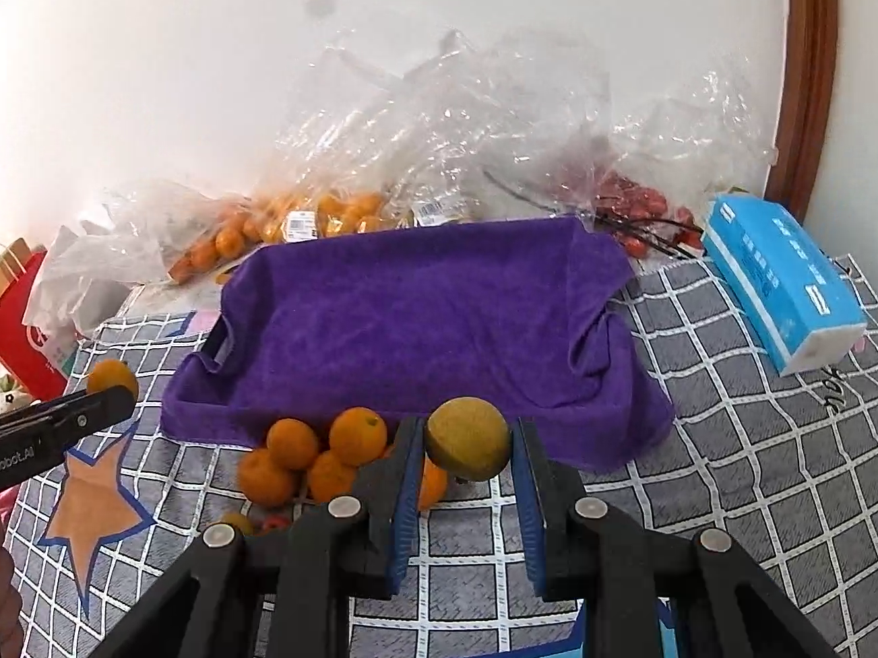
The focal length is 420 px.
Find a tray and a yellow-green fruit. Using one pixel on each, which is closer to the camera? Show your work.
Tray: pixel (420, 311), depth ≈ 34.7 cm
Yellow-green fruit: pixel (468, 437), depth ≈ 11.3 cm
Compare the depths: 11.3 < 34.7
Answer: yellow-green fruit
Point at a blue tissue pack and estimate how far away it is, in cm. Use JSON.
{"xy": [784, 284], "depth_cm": 23.5}
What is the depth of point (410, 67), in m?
0.405
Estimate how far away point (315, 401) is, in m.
0.293
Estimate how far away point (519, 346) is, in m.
0.306
